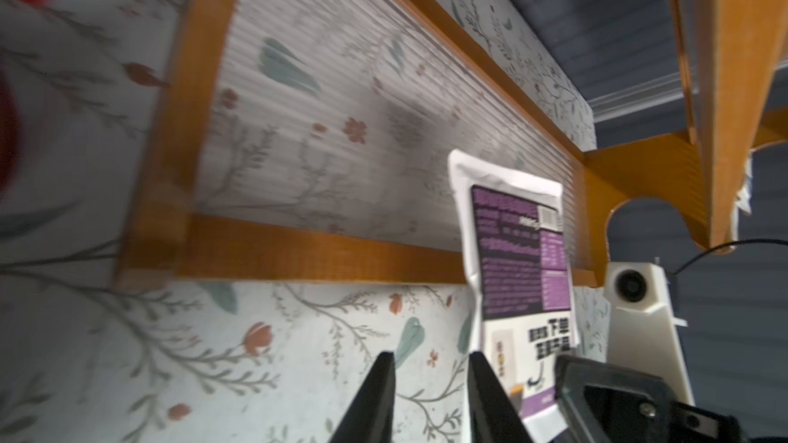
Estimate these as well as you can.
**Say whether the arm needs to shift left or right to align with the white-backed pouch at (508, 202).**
Relative to the gripper, the white-backed pouch at (508, 202) is on the right.

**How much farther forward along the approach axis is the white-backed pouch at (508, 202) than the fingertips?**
Moving straight along its axis, the tool tip reaches the level of the white-backed pouch at (508, 202) after 2.8 in.

